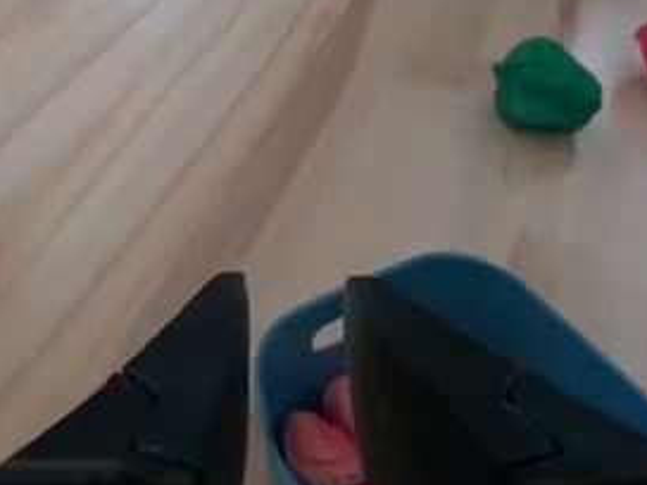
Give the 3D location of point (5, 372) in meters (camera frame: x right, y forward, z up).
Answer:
(-0.123, 0.288, -0.050)

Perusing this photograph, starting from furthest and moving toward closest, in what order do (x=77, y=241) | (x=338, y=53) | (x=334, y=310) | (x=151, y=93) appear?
(x=338, y=53) → (x=151, y=93) → (x=77, y=241) → (x=334, y=310)

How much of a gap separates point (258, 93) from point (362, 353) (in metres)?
0.35

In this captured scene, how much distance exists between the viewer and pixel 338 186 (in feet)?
1.27

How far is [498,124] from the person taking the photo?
1.446 ft

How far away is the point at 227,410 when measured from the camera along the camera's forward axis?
7.4 cm

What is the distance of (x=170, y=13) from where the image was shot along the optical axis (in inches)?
19.19

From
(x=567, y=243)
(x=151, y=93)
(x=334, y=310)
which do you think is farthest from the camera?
(x=151, y=93)

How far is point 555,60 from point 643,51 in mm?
95

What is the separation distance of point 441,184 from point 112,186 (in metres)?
0.16

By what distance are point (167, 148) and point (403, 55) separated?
0.562ft

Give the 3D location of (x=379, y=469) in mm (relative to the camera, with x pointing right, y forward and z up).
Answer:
(6, 94, -27)

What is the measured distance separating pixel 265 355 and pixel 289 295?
0.09 m

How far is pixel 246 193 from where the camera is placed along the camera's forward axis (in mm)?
376

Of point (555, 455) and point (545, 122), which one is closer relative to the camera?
point (555, 455)

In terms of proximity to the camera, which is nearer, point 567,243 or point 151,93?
point 567,243

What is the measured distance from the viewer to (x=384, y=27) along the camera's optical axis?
503 mm

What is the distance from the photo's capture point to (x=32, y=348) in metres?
0.30

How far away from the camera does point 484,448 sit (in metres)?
0.07

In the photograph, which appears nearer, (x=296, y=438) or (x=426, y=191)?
(x=296, y=438)

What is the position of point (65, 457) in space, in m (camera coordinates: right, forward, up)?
(-0.020, 0.058, -0.017)

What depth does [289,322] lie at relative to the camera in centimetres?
24.8

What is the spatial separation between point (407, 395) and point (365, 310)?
1.6cm
